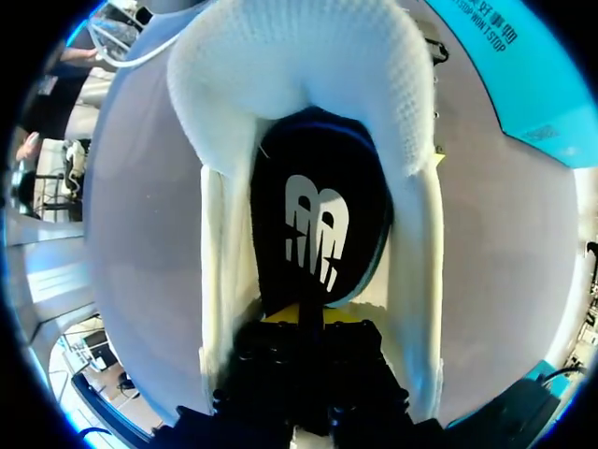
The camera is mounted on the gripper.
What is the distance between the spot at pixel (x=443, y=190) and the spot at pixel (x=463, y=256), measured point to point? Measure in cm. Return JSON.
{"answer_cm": 5.7}

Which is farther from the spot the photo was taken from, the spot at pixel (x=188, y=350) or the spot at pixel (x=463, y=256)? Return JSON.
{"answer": "spot at pixel (x=188, y=350)"}

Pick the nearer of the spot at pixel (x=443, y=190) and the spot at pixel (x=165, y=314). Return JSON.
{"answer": "spot at pixel (x=443, y=190)"}

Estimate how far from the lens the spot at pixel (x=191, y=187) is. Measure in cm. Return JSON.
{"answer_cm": 13.9}

